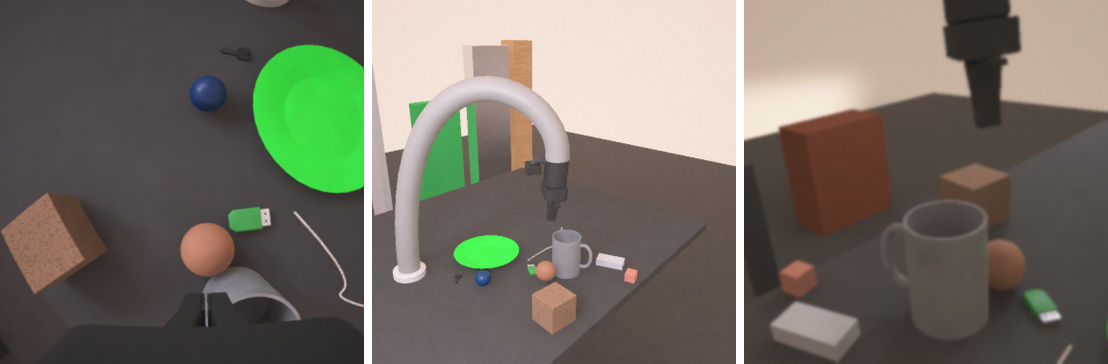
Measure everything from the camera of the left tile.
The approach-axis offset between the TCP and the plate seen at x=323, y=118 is 21 centimetres.
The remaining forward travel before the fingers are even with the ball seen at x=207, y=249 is 14 centimetres.
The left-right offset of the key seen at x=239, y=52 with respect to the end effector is 5 centimetres right.
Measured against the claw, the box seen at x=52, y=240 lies left.
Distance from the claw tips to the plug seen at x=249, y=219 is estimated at 20 centimetres.
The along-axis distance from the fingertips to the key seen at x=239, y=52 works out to 21 centimetres.
